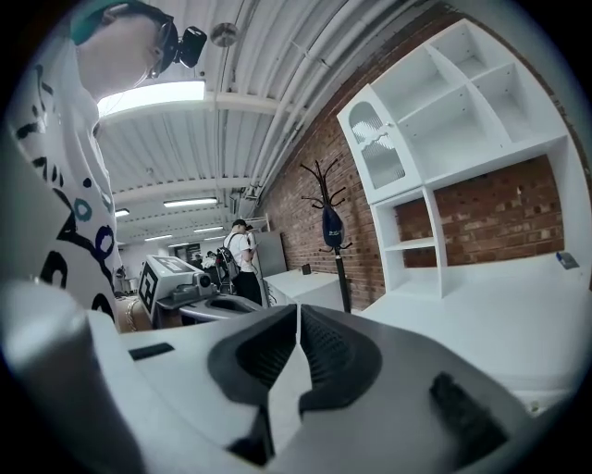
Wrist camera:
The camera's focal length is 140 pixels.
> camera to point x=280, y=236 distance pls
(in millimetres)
2691 millimetres.
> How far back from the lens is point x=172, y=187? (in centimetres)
230.1 centimetres.
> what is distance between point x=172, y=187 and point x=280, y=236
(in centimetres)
260.6 centimetres.
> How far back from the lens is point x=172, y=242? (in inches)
158.0 inches.
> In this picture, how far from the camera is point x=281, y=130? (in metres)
1.579 metres.
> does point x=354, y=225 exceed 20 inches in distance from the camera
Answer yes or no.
Yes.
